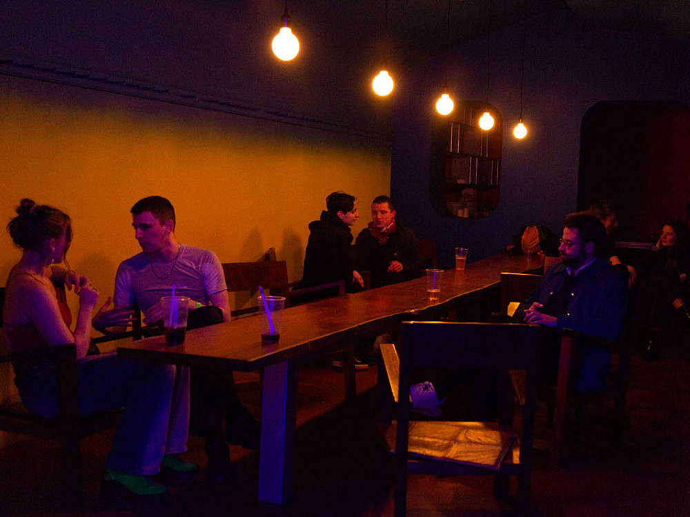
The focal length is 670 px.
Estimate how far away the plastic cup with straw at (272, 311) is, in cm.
236.5
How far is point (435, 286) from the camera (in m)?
3.562
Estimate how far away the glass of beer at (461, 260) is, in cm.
489.8
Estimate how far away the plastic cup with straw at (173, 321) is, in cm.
231.2
